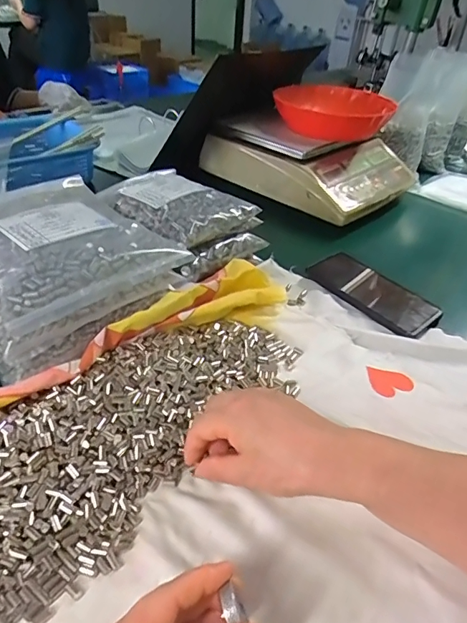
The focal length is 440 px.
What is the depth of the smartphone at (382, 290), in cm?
55.5
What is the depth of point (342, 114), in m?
0.77
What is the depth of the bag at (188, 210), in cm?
55.0
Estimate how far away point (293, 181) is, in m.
0.77
